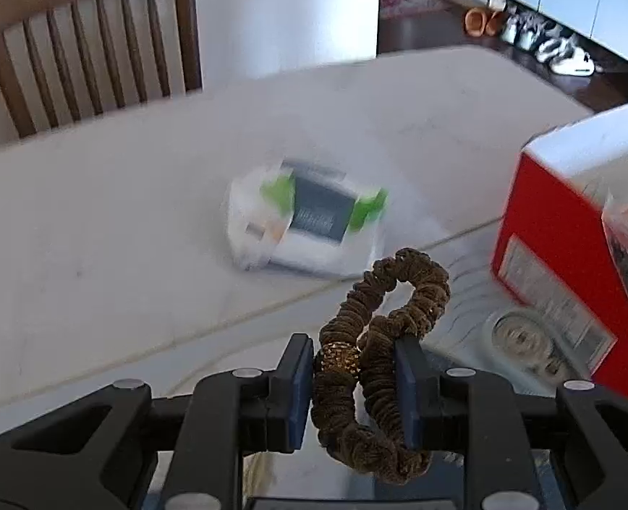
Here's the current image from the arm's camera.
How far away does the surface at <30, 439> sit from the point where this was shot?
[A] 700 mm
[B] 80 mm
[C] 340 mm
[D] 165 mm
B
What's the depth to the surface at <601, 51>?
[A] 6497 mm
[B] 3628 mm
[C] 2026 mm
C
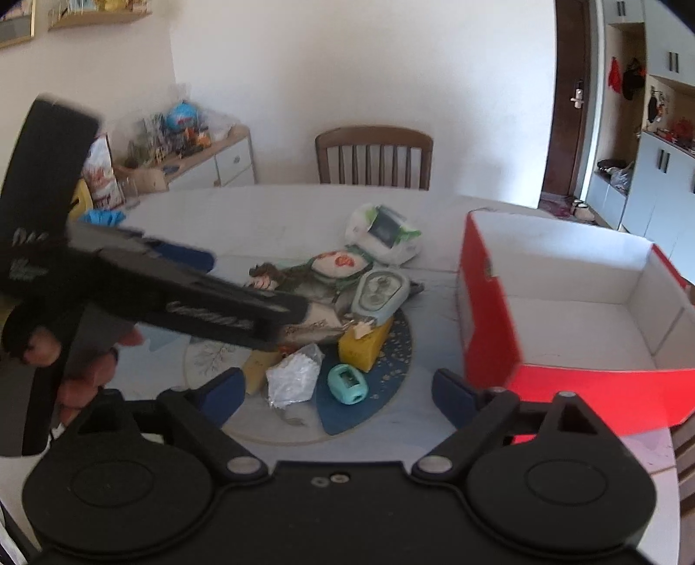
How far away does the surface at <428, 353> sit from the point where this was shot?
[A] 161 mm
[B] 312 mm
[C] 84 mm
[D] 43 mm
B
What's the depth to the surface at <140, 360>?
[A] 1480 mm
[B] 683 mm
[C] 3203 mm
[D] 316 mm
D
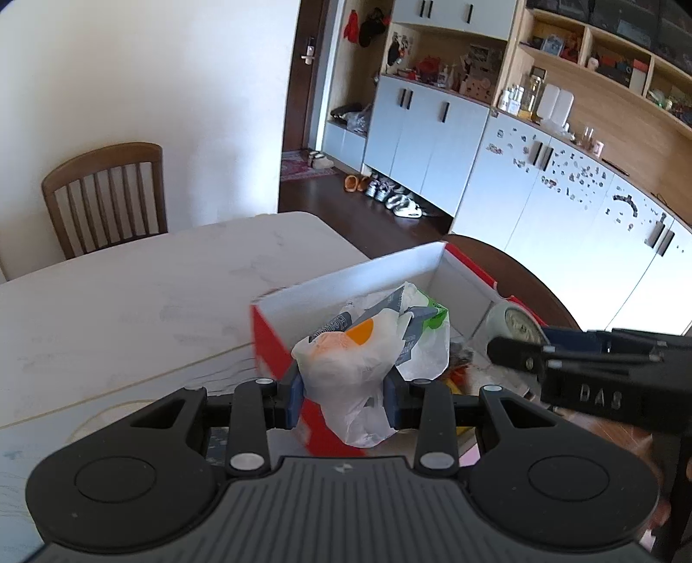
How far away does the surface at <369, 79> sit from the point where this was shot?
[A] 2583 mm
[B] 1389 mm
A
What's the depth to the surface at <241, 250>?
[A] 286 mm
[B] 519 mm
B
